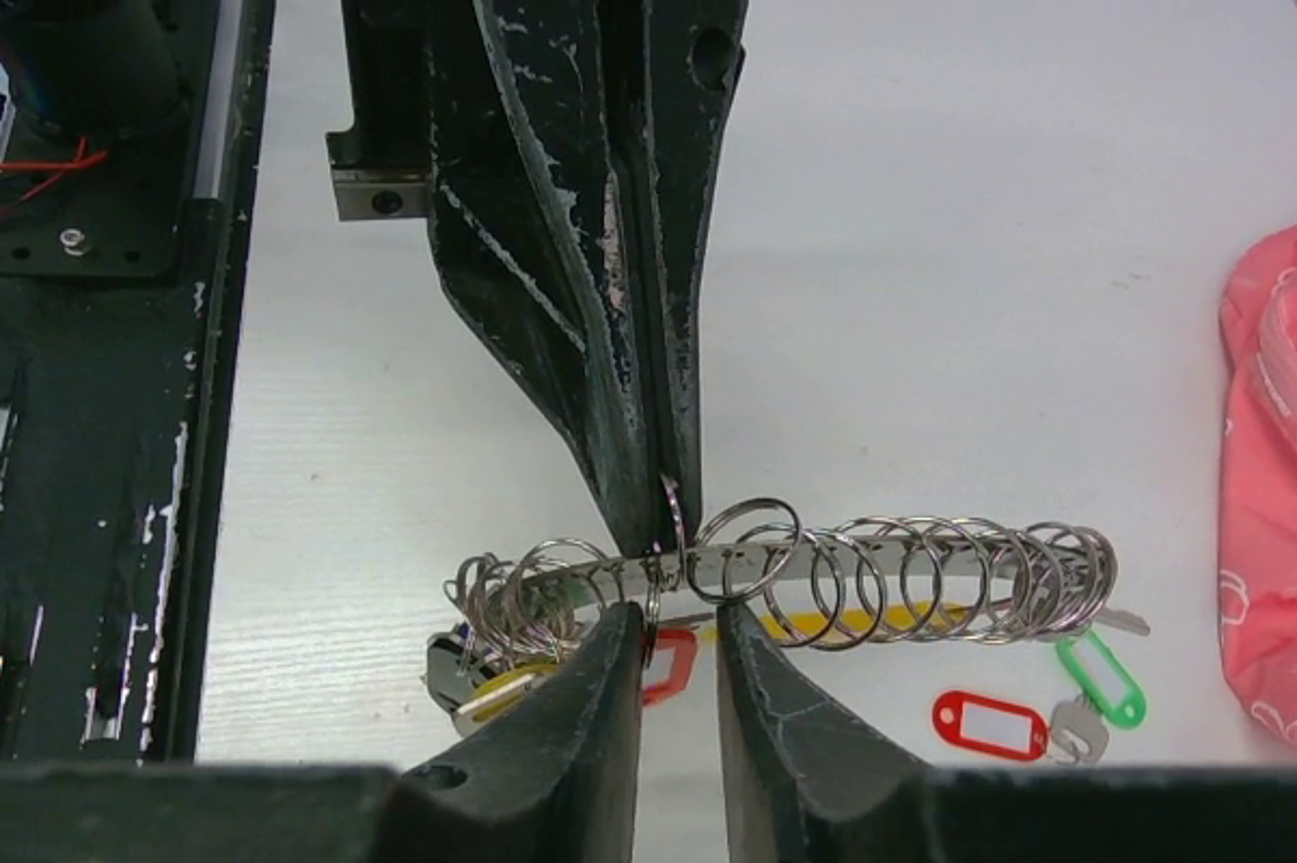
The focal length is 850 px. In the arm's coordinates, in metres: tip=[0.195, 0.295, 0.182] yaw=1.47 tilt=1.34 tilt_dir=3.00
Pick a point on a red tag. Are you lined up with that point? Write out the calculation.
Red tag: at (972, 721)
Spot straight below the gripper: (680, 615)
Gap right in the picture: about 0.151 m
Gap up in the picture: about 0.023 m (as if seen from straight overhead; perspective puts the point's pixel below the landing spot)
Picture right, in the arm's axes = (cos(yaw), sin(yaw)) = (cos(1.47), sin(1.47)) = (0.101, 0.995)
Picture up, in the arm's axes = (-sin(yaw), cos(yaw)) = (-0.995, 0.101)
Move = gap right * picture right + gap up * picture up = 0.151 * (0.101, 0.995) + 0.023 * (-0.995, 0.101) = (-0.008, 0.153) m
New position = tip + move = (0.195, 0.295) + (-0.008, 0.153) = (0.187, 0.448) m
Length of the move = sqrt((-0.008)^2 + 0.153^2) = 0.153 m
Lined up (within 0.02 m)? 0.153 >= 0.02, so no
